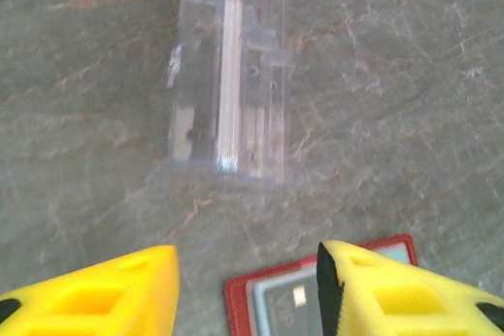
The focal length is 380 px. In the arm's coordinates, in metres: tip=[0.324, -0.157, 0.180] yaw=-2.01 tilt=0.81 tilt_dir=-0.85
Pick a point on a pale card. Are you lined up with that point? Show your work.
Pale card: pixel (226, 95)
Where the gripper would land if lowered vertically: (150, 242)
Gap right in the image ≈ 0.019 m
Gap up in the image ≈ 0.068 m
Image right, in the arm's axes = (cos(yaw), sin(yaw)) = (cos(-2.01), sin(-2.01)) = (-0.425, -0.905)
Image up, in the arm's axes = (-sin(yaw), cos(yaw)) = (0.905, -0.425)
Move = gap right · image right + gap up · image up = 0.019 · (-0.425, -0.905) + 0.068 · (0.905, -0.425) = (0.053, -0.046) m
New position = tip + move = (0.324, -0.157) + (0.053, -0.046) = (0.377, -0.203) m
Distance to move = √(0.053² + (-0.046)²) = 0.070 m
Lined up (within 0.02 m)? 0.070 ≥ 0.02, so no
